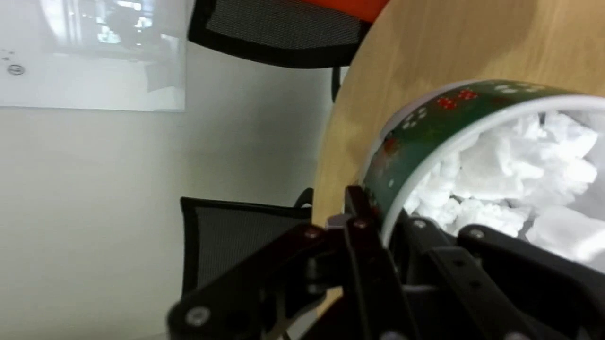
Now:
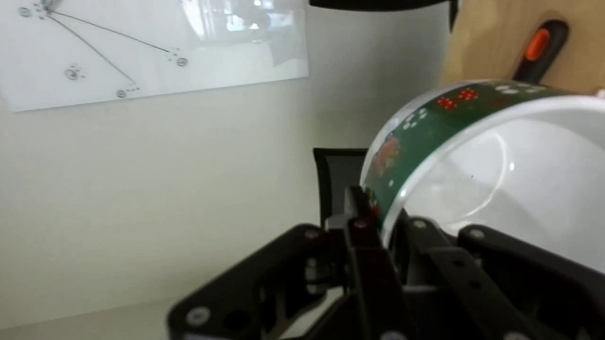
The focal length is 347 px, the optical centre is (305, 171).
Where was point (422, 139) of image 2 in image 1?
moved
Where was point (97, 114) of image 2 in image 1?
out of view
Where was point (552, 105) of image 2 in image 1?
moved
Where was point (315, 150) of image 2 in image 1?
[183, 200]
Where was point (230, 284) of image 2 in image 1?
on the gripper
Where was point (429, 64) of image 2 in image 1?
[311, 118]
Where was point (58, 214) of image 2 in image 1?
out of view
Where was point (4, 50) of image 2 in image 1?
out of view
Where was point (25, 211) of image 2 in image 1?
out of view
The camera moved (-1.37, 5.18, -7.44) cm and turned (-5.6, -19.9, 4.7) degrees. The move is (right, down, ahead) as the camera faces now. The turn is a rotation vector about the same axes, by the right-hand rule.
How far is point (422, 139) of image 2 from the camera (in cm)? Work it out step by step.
In image 1: it moved, so can't triangulate
Depth: about 13.5 cm
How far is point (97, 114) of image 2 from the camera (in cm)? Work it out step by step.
In image 1: out of view, so can't triangulate
Depth: about 121.8 cm
